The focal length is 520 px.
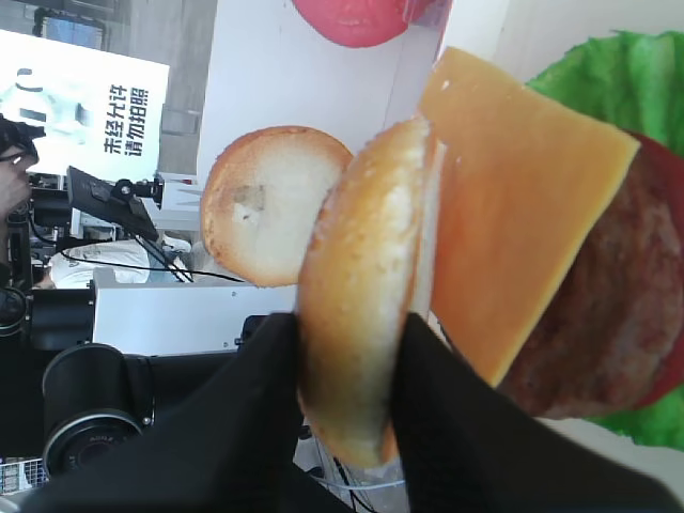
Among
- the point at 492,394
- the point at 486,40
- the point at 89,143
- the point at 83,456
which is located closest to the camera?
the point at 492,394

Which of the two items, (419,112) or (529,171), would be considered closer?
(529,171)

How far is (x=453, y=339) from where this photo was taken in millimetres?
180

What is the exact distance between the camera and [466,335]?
6.88 inches

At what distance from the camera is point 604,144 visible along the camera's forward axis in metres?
0.137

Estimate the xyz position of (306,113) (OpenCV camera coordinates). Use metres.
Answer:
(-0.029, -0.093, 0.383)

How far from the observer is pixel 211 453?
65 mm

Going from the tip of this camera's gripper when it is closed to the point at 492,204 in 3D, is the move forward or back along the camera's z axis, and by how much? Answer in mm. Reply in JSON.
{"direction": "forward", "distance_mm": 44}

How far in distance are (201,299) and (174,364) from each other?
0.474m

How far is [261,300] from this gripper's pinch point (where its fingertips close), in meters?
0.800

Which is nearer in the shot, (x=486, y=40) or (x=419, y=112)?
(x=419, y=112)

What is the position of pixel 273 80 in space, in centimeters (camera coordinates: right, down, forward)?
(-6.0, -13.3, 43.6)

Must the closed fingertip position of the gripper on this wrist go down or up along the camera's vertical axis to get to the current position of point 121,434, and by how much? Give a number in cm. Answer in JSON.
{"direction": "down", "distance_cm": 10.2}

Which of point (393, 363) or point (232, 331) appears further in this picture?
point (232, 331)

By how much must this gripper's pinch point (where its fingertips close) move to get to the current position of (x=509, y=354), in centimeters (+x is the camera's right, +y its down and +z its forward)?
(5.1, 1.0, 3.9)

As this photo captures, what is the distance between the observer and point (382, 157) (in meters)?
0.113

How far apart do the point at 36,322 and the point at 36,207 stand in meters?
0.567

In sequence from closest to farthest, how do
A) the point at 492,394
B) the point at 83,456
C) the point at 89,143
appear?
1. the point at 492,394
2. the point at 83,456
3. the point at 89,143

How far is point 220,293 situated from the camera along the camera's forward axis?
873mm

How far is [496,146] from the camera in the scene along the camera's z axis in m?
0.166

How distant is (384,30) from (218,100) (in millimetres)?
338

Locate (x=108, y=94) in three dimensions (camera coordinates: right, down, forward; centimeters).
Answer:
(-95.3, -58.7, 211.9)

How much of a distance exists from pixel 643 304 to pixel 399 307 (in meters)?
0.073

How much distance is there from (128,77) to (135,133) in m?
0.224

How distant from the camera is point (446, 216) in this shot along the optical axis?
0.185 meters

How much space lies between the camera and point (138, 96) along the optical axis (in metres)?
2.169

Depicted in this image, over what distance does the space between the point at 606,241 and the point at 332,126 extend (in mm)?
238
